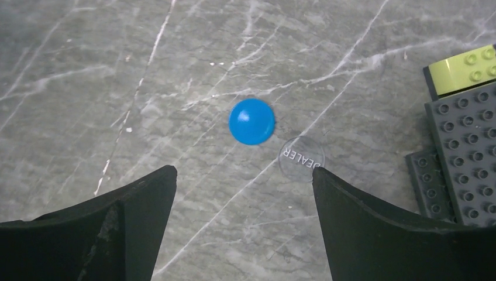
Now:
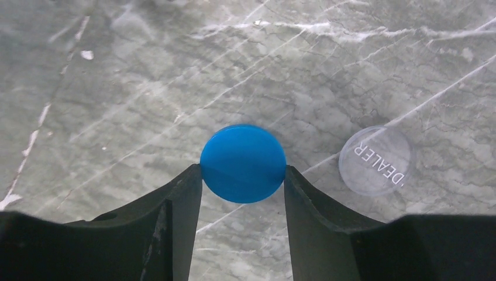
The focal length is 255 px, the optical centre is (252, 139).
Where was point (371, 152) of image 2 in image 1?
[294, 153]
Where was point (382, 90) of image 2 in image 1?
[290, 116]
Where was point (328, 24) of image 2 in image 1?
[250, 88]
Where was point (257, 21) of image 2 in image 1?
[213, 95]
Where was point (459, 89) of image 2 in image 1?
[334, 106]
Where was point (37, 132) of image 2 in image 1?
[102, 178]
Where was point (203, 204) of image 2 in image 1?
[199, 209]
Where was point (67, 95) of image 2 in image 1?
[118, 153]
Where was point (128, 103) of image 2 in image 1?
[151, 152]
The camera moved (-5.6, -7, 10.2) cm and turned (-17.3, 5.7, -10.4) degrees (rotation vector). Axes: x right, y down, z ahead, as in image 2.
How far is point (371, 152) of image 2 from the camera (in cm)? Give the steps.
In image 1: (294, 153)
Lens distortion: small
Corrected for the turn = (294, 153) rotated by (17.3, -5.7, 10.4) degrees = (273, 81)
Shift in x = 273 - 371 = -98 px
Pixels from centre = 273 - 252 = 21 px
Depth = (focal length × move right - pixels from centre × move ahead) / shift = (255 × (-5.6) - 21 × 10.2) / (-98) = (-1428 - 214.2) / (-98) = -1642.2 / (-98) = 16.8 cm
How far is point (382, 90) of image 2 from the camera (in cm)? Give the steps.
In image 1: (290, 116)
Lens distortion: small
Corrected for the turn = (290, 116) rotated by (17.3, -5.7, 10.4) degrees = (277, 40)
Shift in x = 277 - 382 = -105 px
Pixels from centre = 277 - 252 = 25 px
Depth = (focal length × move right - pixels from centre × move ahead) / shift = (255 × (-5.6) - 25 × 10.2) / (-105) = (-1428 - 255) / (-105) = -1683 / (-105) = 16.0 cm
